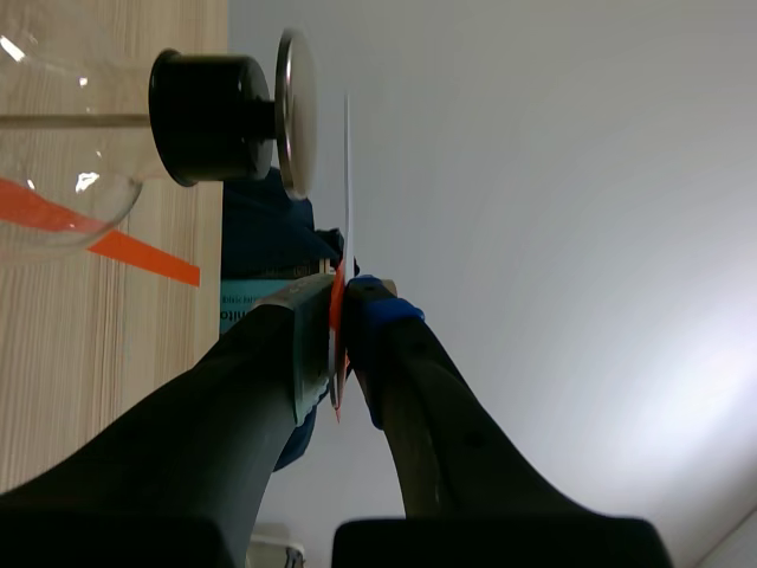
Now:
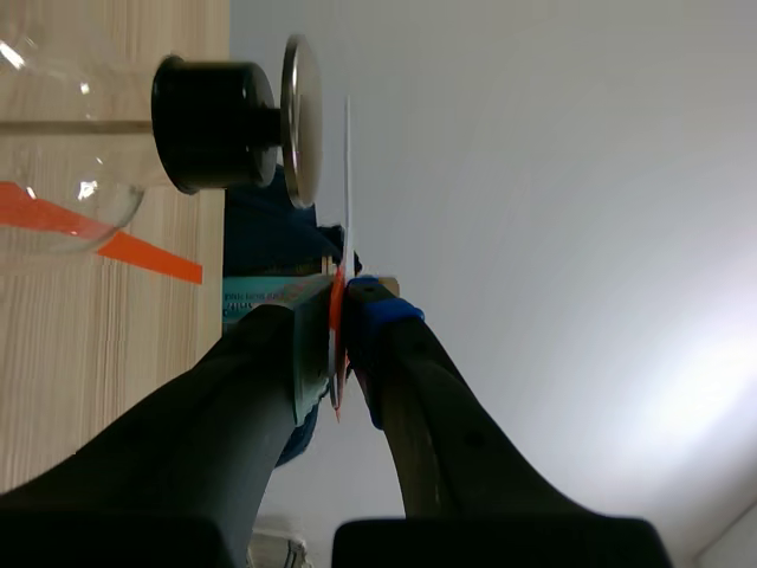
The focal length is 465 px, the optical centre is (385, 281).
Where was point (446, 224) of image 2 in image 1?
[443, 228]
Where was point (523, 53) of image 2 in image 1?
[518, 58]
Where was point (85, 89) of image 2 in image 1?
[84, 83]
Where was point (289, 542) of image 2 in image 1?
[287, 549]
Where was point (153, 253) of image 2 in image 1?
[151, 254]
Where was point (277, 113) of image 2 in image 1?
[271, 105]
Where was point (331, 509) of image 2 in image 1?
[330, 515]
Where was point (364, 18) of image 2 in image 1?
[361, 24]
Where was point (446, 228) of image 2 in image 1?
[443, 232]
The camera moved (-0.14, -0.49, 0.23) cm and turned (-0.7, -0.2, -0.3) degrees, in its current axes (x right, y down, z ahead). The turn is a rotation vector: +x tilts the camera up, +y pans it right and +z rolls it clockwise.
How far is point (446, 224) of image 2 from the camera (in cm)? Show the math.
Match in image 1: (443, 228)
Lens distortion: small
Without the rotation = (443, 228) rotated by (0.7, 0.2, 0.3) degrees = (445, 223)
Disparity in x = 445 − 446 = -1 px, too small to triangulate
Depth ≈ 108.6 cm
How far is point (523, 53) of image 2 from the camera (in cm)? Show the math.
Match in image 1: (518, 58)
Lens distortion: small
Without the rotation = (518, 58) rotated by (0.7, 0.2, 0.3) degrees = (522, 51)
Disparity in y = 51 − 53 = -2 px, too small to triangulate
Depth ≈ 88.7 cm
